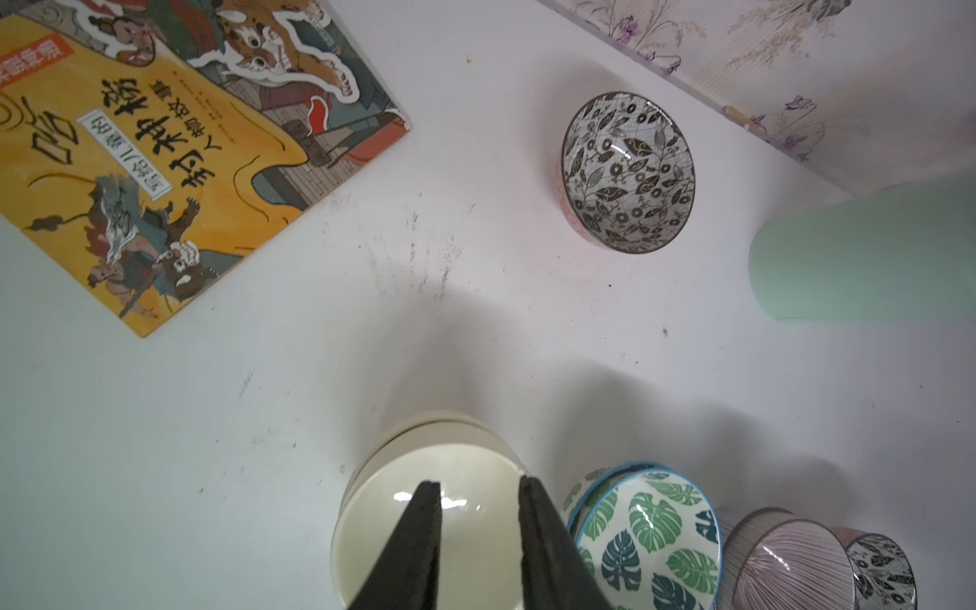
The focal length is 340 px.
Does the picture book seen at (158, 148) appear on the right-hand side relative to the gripper? Yes or no?
No.
How big a vertical shift, in the gripper frame, aims the gripper at the picture book seen at (158, 148), in cm?
Up: 7.0 centimetres.
What's the along-axis gap between the gripper tips and the picture book seen at (158, 148), in cm?
Roughly 17.8 centimetres.
